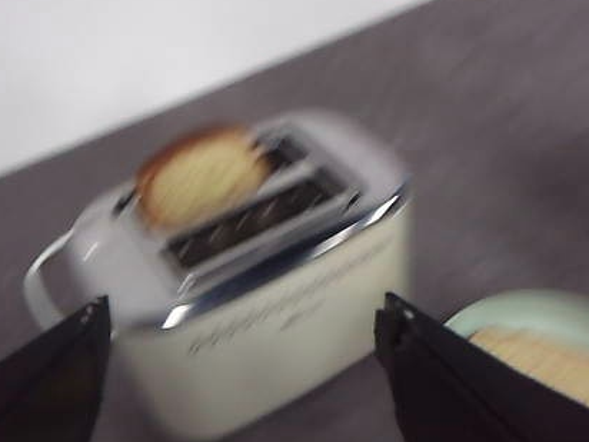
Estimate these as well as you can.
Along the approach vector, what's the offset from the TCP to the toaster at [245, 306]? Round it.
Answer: 11 in
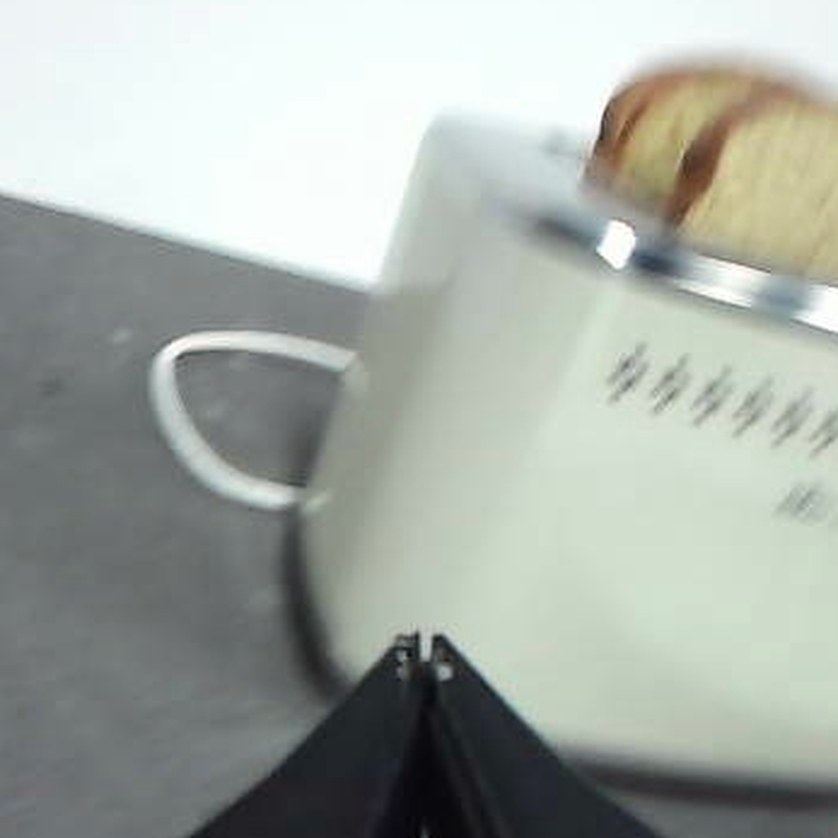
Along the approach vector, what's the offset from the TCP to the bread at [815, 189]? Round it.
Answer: 11 in
